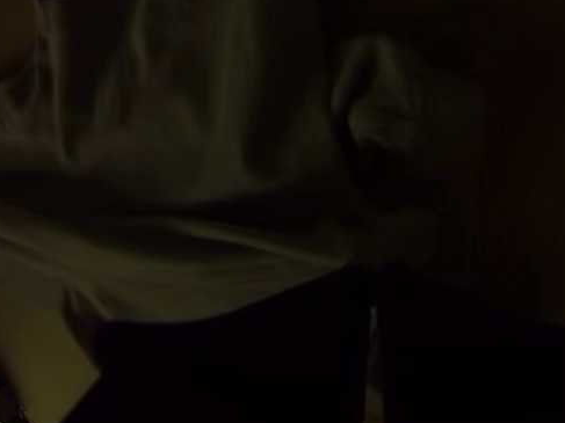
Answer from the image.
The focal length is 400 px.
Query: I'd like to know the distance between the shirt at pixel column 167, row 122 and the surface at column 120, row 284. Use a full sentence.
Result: The 3D distance between the shirt at pixel column 167, row 122 and the surface at column 120, row 284 comes to 7.5 centimetres.
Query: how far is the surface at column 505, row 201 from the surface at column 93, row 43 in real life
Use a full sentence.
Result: Measured point to point, the surface at column 93, row 43 and the surface at column 505, row 201 are 18.2 centimetres apart.
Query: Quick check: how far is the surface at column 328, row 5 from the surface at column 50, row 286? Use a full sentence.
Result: The segment joining the surface at column 328, row 5 and the surface at column 50, row 286 has a length of 19.5 centimetres.
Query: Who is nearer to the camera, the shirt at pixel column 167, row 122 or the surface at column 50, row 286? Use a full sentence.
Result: Of the shirt at pixel column 167, row 122 and the surface at column 50, row 286, the camera is closer to the shirt at pixel column 167, row 122.
